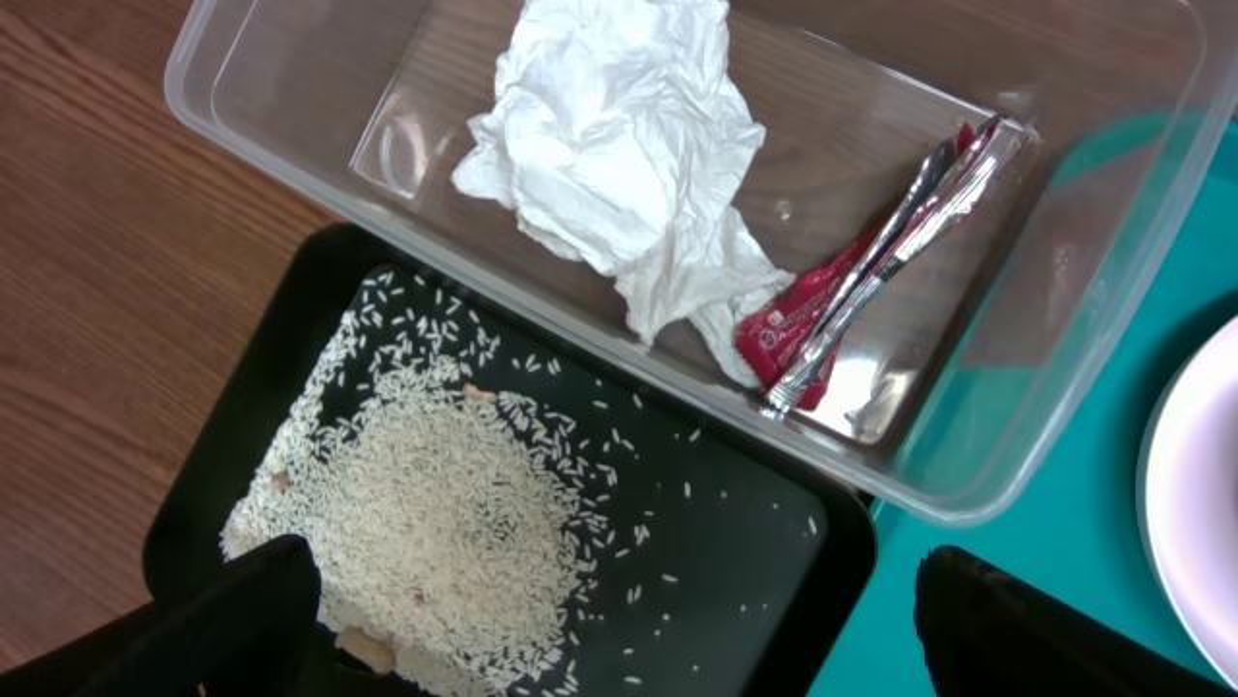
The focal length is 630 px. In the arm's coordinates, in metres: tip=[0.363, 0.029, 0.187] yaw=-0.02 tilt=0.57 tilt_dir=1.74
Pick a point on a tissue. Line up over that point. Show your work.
Tissue: pixel (616, 136)
Where the gripper would land: (668, 467)
Gap right in the image ≈ -0.022 m
Gap up in the image ≈ 0.142 m
Image right, in the arm's axes = (cos(yaw), sin(yaw)) = (cos(-0.02), sin(-0.02)) = (1.000, -0.020)
Image up, in the arm's axes = (-sin(yaw), cos(yaw)) = (0.020, 1.000)
Move = gap right · image right + gap up · image up = -0.022 · (1.000, -0.020) + 0.142 · (0.020, 1.000) = (-0.019, 0.142) m
Target = tip + move = (0.363, 0.029) + (-0.019, 0.142) = (0.344, 0.171) m
Length of the move = √((-0.019)² + 0.142²) = 0.143 m
Lined up before moving (within 0.02 m)? 0.143 ≥ 0.02, so no
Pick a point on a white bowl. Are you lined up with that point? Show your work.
White bowl: pixel (1188, 477)
Where the gripper would land: (668, 467)
Gap right in the image ≈ 0.206 m
Gap up in the image ≈ 0.002 m
Image right, in the arm's axes = (cos(yaw), sin(yaw)) = (cos(-0.02), sin(-0.02)) = (1.000, -0.020)
Image up, in the arm's axes = (-sin(yaw), cos(yaw)) = (0.020, 1.000)
Move = gap right · image right + gap up · image up = 0.206 · (1.000, -0.020) + 0.002 · (0.020, 1.000) = (0.206, -0.002) m
Target = tip + move = (0.363, 0.029) + (0.206, -0.002) = (0.569, 0.027) m
Length of the move = √(0.206² + (-0.002)²) = 0.206 m
Lined up (within 0.02 m)? 0.206 ≥ 0.02, so no
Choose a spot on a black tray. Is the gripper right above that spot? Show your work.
Black tray: pixel (759, 647)
Where the gripper would land: (668, 467)
Gap right in the image ≈ 0.041 m
Gap up in the image ≈ -0.078 m
Image right, in the arm's axes = (cos(yaw), sin(yaw)) = (cos(-0.02), sin(-0.02)) = (1.000, -0.020)
Image up, in the arm's axes = (-sin(yaw), cos(yaw)) = (0.020, 1.000)
Move = gap right · image right + gap up · image up = 0.041 · (1.000, -0.020) + (-0.078) · (0.020, 1.000) = (0.039, -0.079) m
Target = tip + move = (0.363, 0.029) + (0.039, -0.079) = (0.402, -0.050) m
Length of the move = √(0.039² + (-0.079)²) = 0.088 m
Lined up (within 0.02 m)? 0.088 ≥ 0.02, so no
